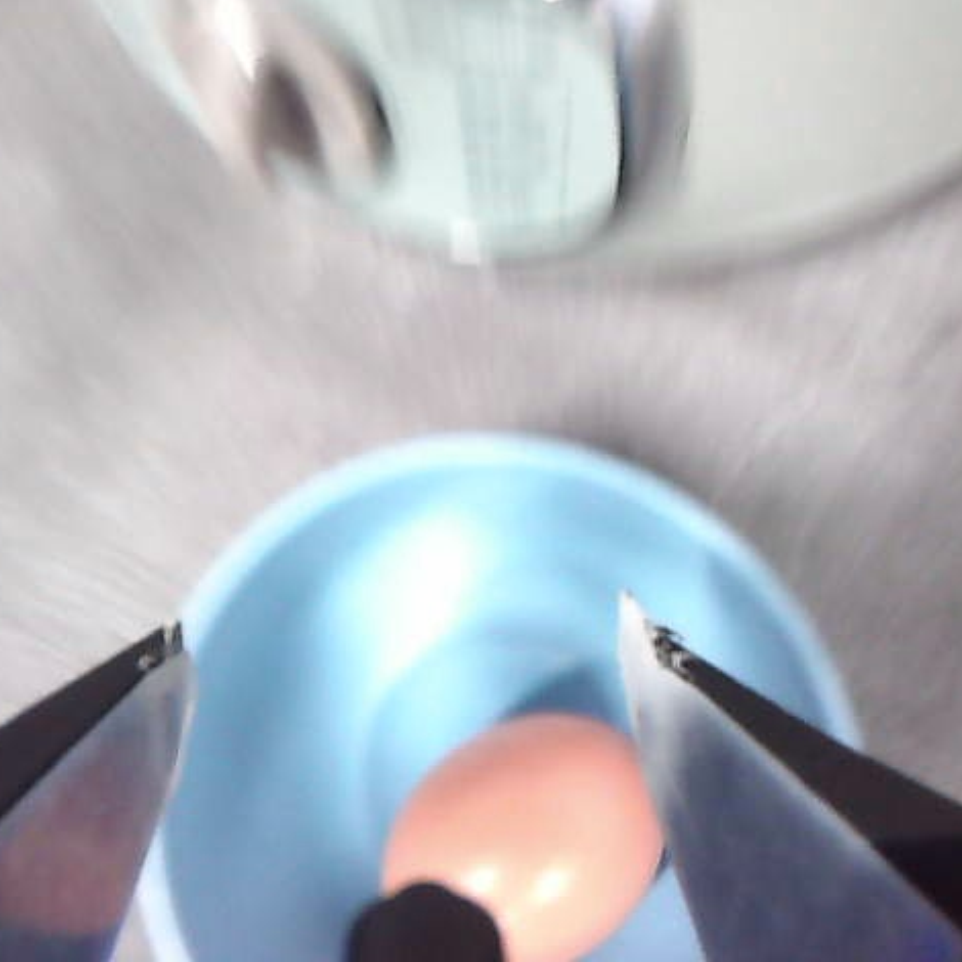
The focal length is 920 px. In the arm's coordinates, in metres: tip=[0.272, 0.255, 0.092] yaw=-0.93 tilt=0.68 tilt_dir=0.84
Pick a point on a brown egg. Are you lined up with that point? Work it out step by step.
Brown egg: at (525, 834)
Spot straight below the gripper: (459, 680)
Gap right in the picture ≈ 0.015 m
Gap up in the picture ≈ -0.029 m
Picture right, in the arm's axes = (cos(yaw), sin(yaw)) = (cos(-0.93), sin(-0.93)) = (0.598, -0.802)
Picture up, in the arm's axes = (-sin(yaw), cos(yaw)) = (0.802, 0.598)
Move = gap right × picture right + gap up × picture up = 0.015 × (0.598, -0.802) + (-0.029) × (0.802, 0.598) = (-0.014, -0.029) m
New position = tip + move = (0.272, 0.255) + (-0.014, -0.029) = (0.258, 0.226) m
Distance to move = √((-0.014)² + (-0.029)²) = 0.032 m
Lined up (within 0.02 m)? 0.032 ≥ 0.02, so no
